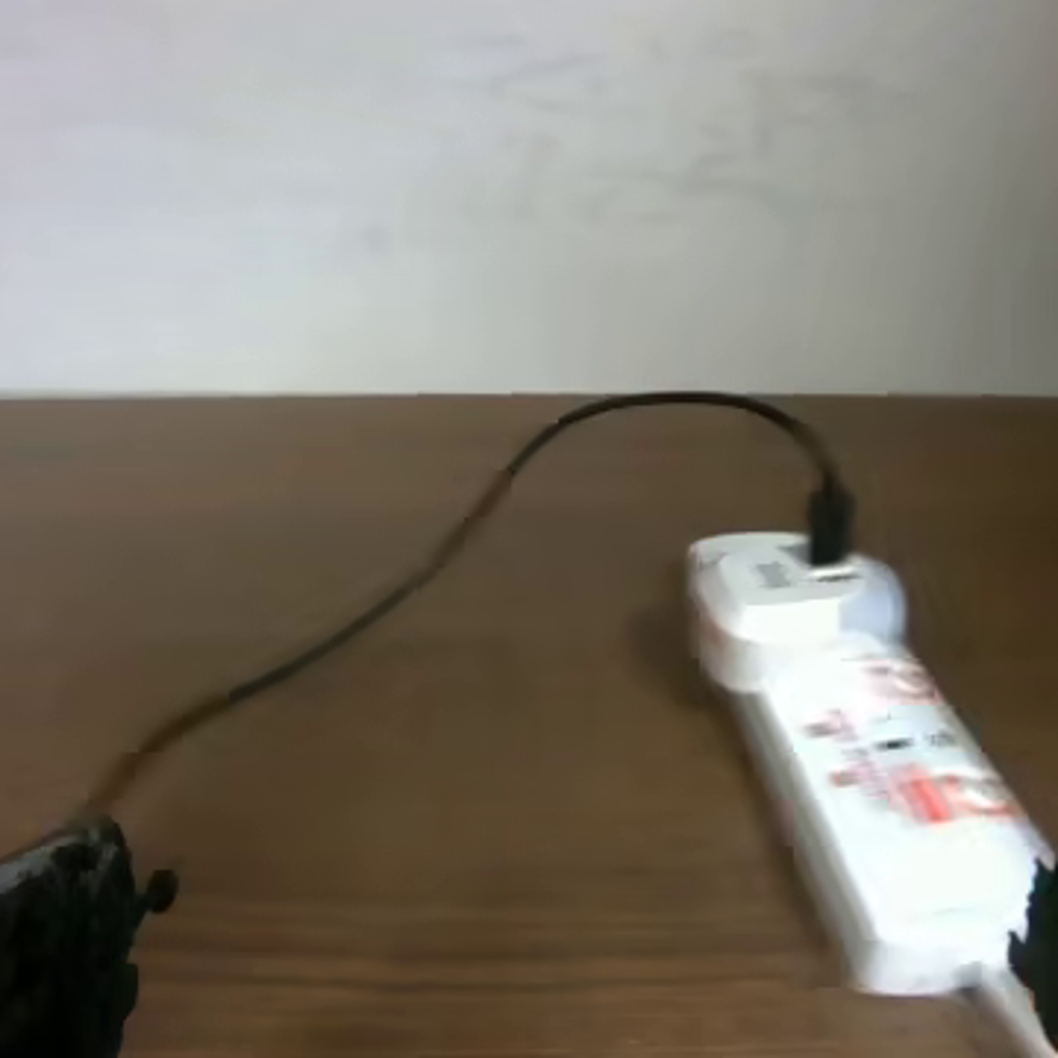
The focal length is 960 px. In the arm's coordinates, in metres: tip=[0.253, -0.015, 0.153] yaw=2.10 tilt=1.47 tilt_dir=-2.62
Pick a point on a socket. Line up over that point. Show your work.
Socket: pixel (871, 747)
Where the gripper would land: below the image
Gap right in the image ≈ 0.089 m
Gap up in the image ≈ 0.168 m
Image right, in the arm's axes = (cos(yaw), sin(yaw)) = (cos(2.10), sin(2.10)) = (-0.505, 0.863)
Image up, in the arm's axes = (-sin(yaw), cos(yaw)) = (-0.863, -0.505)
Move = gap right × image right + gap up × image up = 0.089 × (-0.505, 0.863) + 0.168 × (-0.863, -0.505) = (-0.190, -0.008) m
Target = tip + move = (0.253, -0.015) + (-0.190, -0.008) = (0.063, -0.023) m
Length of the move = √((-0.190)² + (-0.008)²) = 0.190 m
Already lined up (within 0.02 m)? 0.190 ≥ 0.02, so no
